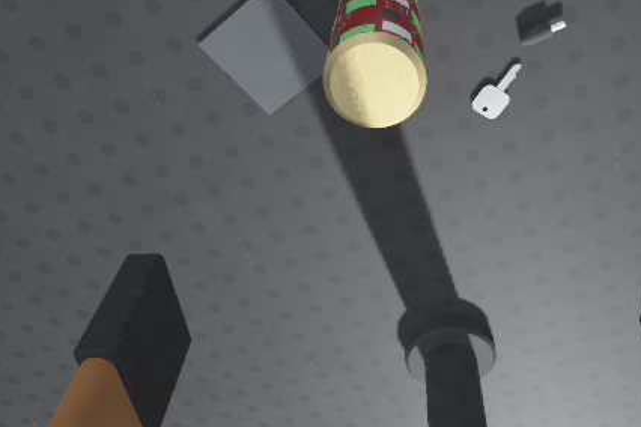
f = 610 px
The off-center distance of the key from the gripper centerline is 71 mm to the right.
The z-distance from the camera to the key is 456 mm.
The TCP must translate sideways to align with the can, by 13 mm to the left.
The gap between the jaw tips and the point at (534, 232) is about 417 mm.
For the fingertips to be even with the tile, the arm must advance 319 mm.
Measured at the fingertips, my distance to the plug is 330 mm.
